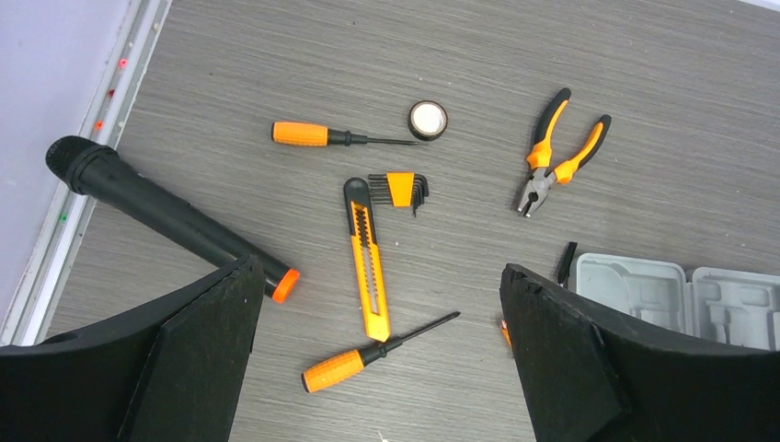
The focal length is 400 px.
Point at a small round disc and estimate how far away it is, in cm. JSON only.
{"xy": [429, 122], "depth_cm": 42.0}
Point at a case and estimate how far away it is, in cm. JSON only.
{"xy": [716, 304], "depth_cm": 42.1}
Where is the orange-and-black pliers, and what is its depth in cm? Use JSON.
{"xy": [543, 179], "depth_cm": 41.8}
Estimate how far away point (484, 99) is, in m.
0.45
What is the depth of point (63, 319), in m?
0.35
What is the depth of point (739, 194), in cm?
46.3
